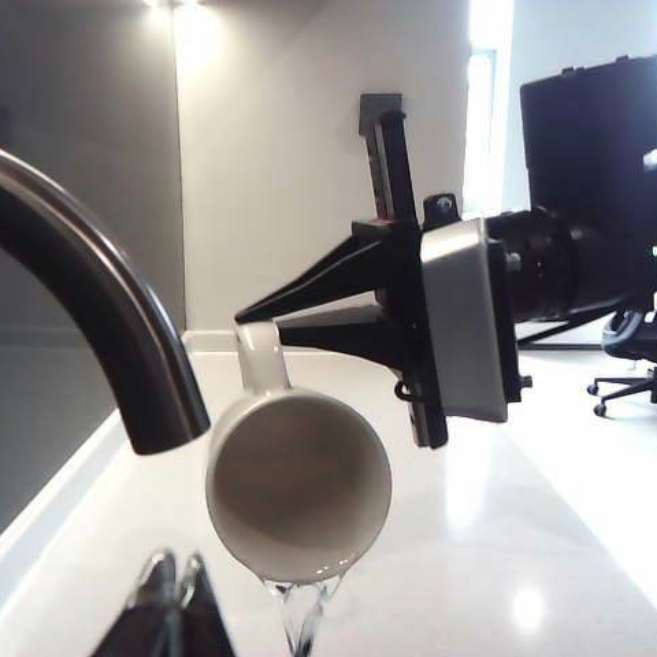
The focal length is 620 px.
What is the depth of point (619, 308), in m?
0.33
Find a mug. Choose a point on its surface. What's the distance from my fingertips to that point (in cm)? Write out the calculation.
Where the fingertips would meet: at (179, 579), depth ~ 9.5 cm
Mug: at (297, 486), depth ~ 31.8 cm
Forward = object depth - fingertip depth = 31.8 - 9.5 = 22.3 cm
Right of the fingertips ~ 3.9 cm
Down from the fingertips ~ 4.2 cm
Total distance = sqrt(forward**2 + right**2 + down**2) = sqrt(22.3**2 + 3.9**2 + 4.2**2) = 23.0 cm
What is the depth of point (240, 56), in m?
1.27
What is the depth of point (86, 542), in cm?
69.0
